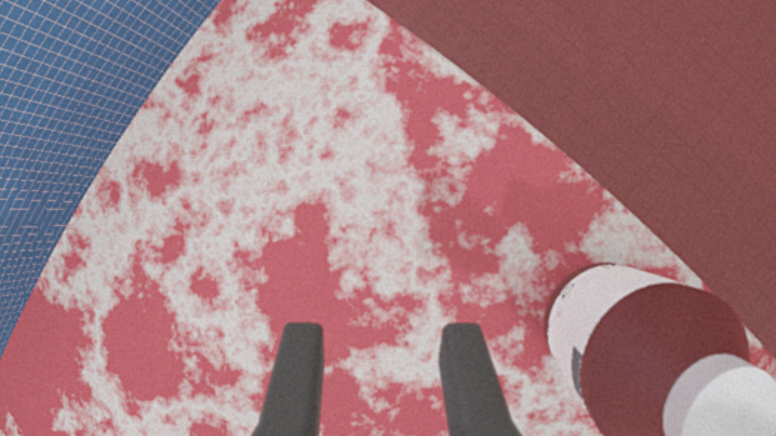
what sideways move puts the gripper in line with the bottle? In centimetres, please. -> 7.5 centimetres to the right, approximately.
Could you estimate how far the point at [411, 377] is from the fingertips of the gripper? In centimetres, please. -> Something like 13.0 centimetres.
